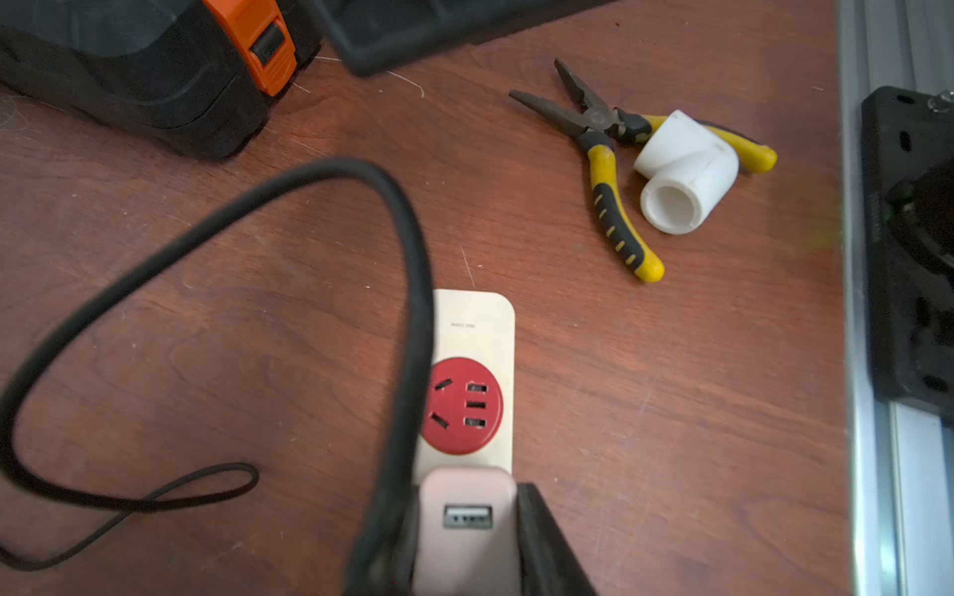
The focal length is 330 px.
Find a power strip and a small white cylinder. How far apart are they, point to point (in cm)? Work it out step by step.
Power strip: pixel (475, 326), depth ≈ 15.6 cm
Small white cylinder: pixel (687, 162), depth ≈ 15.9 cm
Offset across the image ≈ 12.4 cm
Depth offset = 15.9 - 15.6 = 0.3 cm
Straight-line distance = √(offset across the image² + depth offset²) = √(12.4² + 0.3²) = 12.4 cm
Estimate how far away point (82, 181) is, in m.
0.18
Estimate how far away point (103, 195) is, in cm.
18.1
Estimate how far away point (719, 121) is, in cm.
20.2
